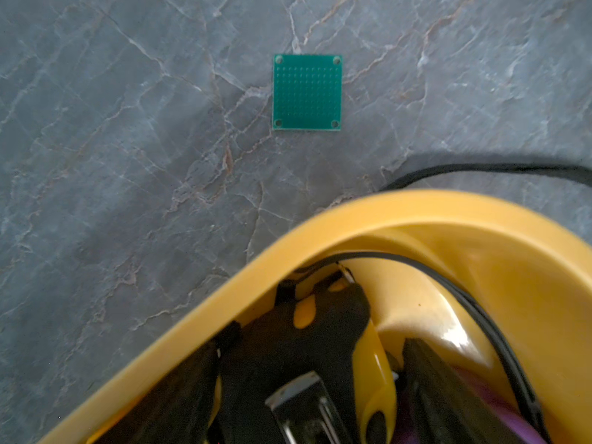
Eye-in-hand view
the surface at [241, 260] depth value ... 0.11 m.
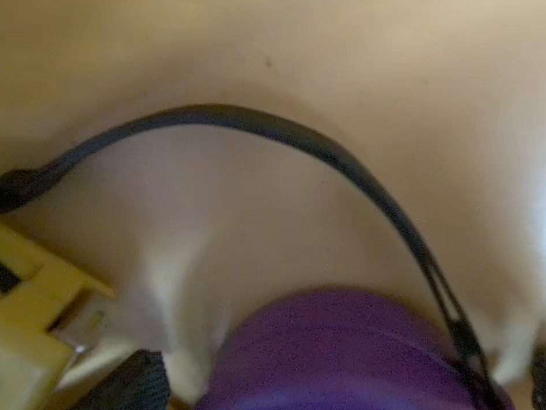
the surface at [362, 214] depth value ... 0.08 m.
